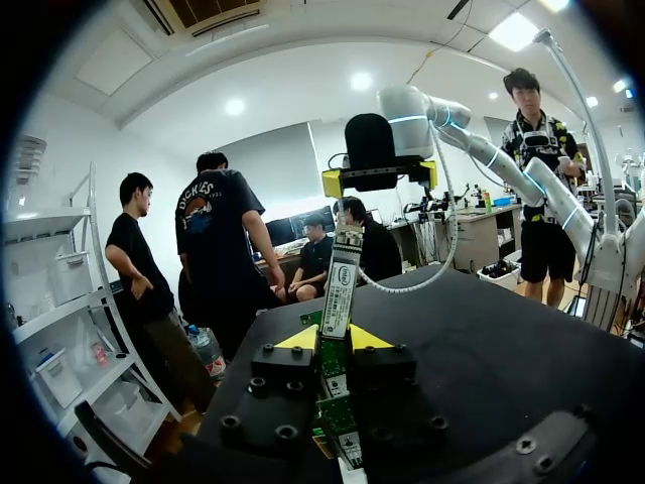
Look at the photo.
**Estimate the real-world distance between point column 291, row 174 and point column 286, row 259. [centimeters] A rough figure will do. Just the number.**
127

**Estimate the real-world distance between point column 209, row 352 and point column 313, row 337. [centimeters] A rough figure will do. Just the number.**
174

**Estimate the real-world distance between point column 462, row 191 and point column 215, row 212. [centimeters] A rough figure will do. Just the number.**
336

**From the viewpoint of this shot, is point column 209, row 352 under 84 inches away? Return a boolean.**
true

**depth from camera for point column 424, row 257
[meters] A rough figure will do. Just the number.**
2.57

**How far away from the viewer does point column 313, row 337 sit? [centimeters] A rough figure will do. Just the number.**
10

